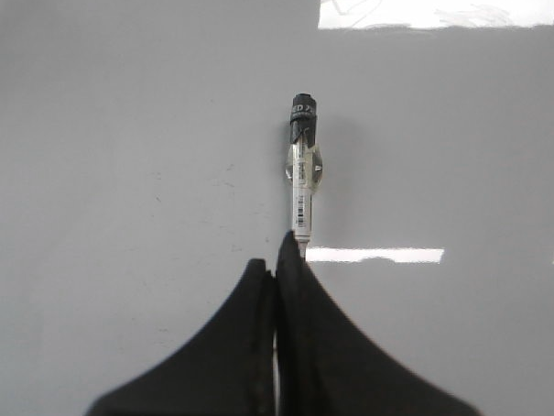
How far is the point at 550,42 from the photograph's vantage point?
0.389 metres

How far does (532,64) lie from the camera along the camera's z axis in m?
0.385

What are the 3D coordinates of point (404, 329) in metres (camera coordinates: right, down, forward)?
(0.096, 0.091, 0.344)

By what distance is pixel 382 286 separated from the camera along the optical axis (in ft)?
1.147

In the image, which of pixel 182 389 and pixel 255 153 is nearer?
pixel 182 389

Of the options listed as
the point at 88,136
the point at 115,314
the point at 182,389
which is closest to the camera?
the point at 182,389

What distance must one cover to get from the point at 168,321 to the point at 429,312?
0.196 meters

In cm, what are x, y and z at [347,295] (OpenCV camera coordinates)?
(5.4, 6.7, 34.8)

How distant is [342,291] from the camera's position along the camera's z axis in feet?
1.144

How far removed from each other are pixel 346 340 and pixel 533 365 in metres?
0.335

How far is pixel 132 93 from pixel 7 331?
0.665 feet

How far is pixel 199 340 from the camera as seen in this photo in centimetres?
7.5

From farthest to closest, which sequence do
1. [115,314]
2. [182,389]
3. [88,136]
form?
[88,136] > [115,314] > [182,389]

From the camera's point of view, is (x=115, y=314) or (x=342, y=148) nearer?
(x=115, y=314)

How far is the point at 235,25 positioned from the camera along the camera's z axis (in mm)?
386

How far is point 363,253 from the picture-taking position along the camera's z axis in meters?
0.354

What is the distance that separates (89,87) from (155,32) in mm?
72

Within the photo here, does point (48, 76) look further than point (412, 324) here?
Yes

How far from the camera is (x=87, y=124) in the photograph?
0.368 m

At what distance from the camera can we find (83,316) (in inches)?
13.43

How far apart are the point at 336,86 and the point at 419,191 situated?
11.1cm

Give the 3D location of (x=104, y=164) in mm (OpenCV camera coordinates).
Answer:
(-138, -35, 363)

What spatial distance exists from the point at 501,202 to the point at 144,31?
32.8cm
